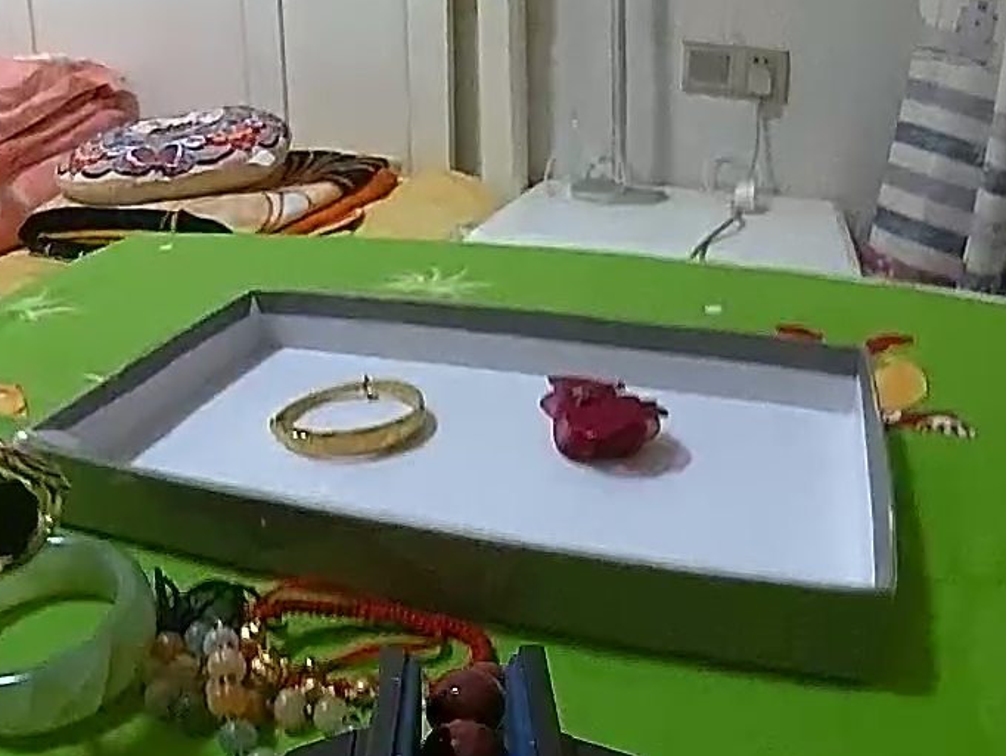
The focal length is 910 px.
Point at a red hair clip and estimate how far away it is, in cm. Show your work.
Pixel: (602, 420)
Edges: (543, 413), (659, 432)
Span in the image = √((659 - 543)² + (432 - 413)²) = 118 px
Real span ≈ 4.3 cm
Depth = focal length · real span / span in the image = 910 · 4.3 / 118 = 33.2 cm
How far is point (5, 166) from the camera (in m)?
1.341
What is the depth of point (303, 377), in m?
0.412
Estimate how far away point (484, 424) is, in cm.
36.5
